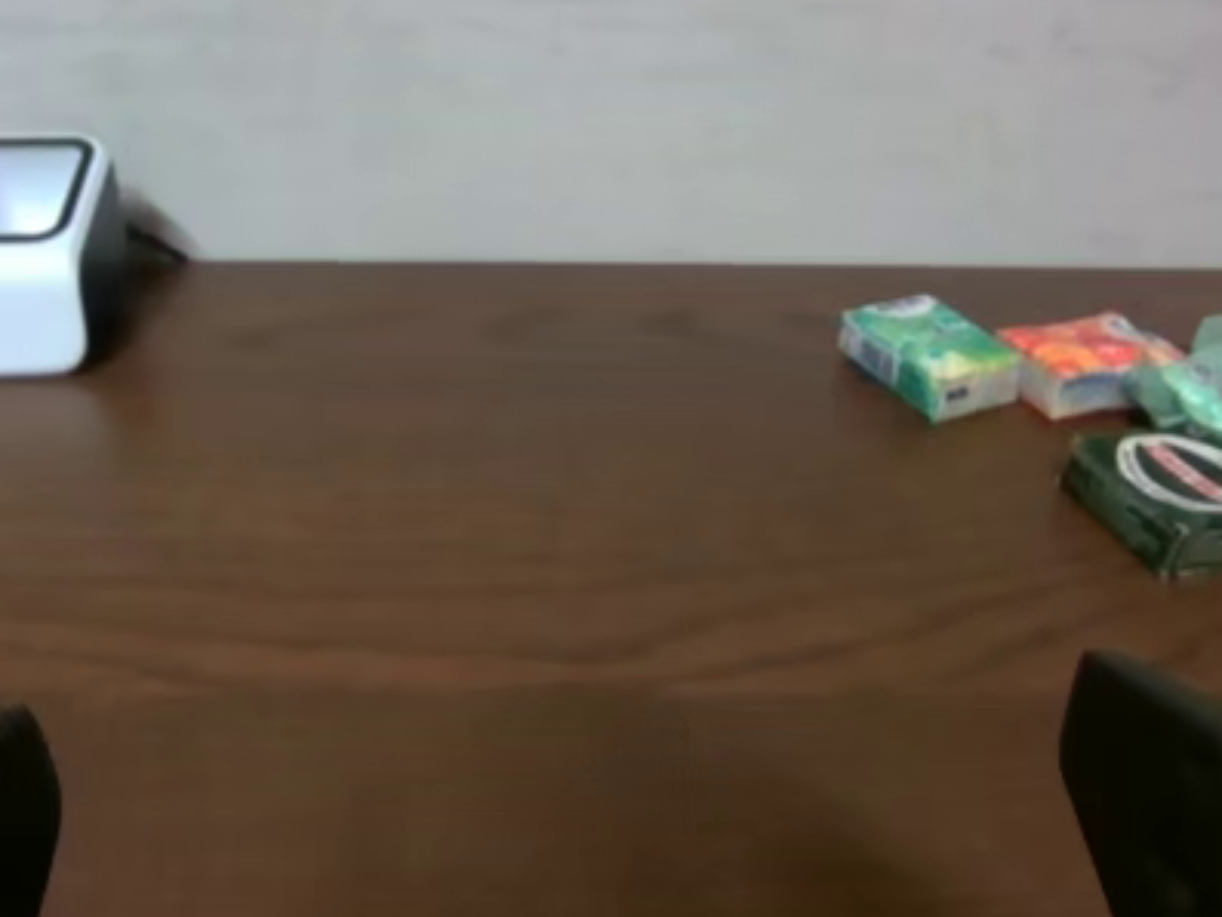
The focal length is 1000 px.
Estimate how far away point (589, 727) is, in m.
0.312
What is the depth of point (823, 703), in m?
0.321
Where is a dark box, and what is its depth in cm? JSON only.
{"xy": [1186, 500], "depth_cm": 38.0}
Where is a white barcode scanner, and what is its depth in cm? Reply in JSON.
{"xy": [7, 253], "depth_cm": 46.9}
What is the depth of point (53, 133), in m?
0.584
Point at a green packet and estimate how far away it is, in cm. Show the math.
Location: (928, 358)
Edges: (857, 309), (1000, 404)
Span in pixels = √((1000 - 857)² + (404 - 309)²) = 172 px
Actual span ≈ 8.1 cm
Depth = focal length × actual span / span in pixels = 1000 × 8.1 / 172 = 47.1 cm
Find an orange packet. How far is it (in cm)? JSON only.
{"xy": [1081, 361], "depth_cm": 46.7}
